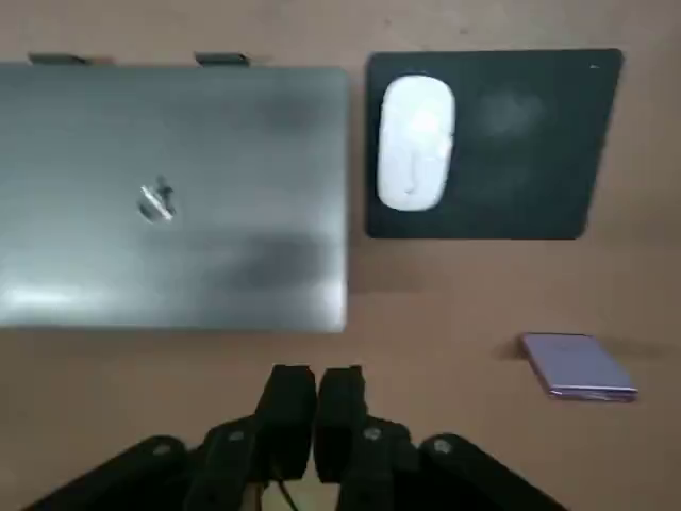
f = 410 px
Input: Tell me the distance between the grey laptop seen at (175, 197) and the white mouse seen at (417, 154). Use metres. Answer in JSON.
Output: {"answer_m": 0.198}
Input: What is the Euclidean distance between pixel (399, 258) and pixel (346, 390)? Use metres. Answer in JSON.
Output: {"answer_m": 0.283}
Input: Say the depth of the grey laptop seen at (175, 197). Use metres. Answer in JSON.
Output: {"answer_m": 0.326}
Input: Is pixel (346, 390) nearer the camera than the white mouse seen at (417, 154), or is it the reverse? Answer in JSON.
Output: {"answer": "pixel (346, 390)"}
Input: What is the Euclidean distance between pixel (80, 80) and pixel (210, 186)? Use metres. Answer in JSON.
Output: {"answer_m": 0.129}
